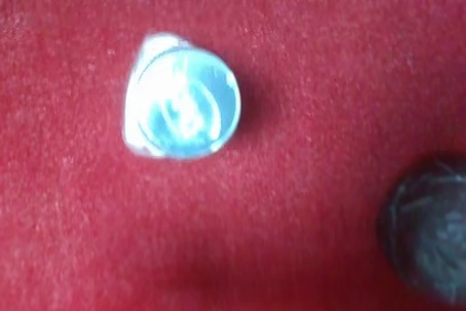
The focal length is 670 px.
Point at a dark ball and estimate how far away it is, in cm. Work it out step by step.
Location: (453, 230)
Opposite edges: (450, 157), (450, 302)
Apparent size = 302 − 157 = 145 px
True size ≈ 5.5 cm
Distance from the camera = focal length × true size ÷ apparent size = 670 × 5.5 ÷ 145 = 25.4 cm
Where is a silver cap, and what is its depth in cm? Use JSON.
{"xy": [183, 110], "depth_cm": 19.0}
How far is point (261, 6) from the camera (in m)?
0.27
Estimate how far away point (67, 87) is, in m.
0.27
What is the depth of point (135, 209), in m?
0.28
